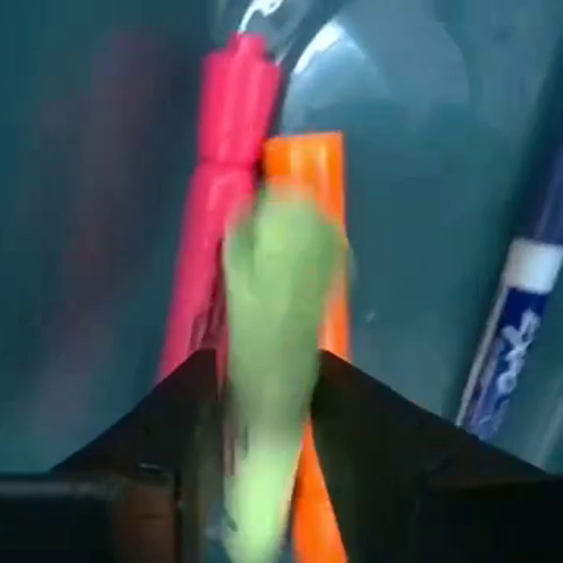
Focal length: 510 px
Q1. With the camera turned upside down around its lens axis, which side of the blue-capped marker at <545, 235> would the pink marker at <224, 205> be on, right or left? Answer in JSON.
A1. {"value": "right"}

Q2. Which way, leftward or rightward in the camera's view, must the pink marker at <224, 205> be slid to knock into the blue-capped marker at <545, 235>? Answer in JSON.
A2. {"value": "rightward"}

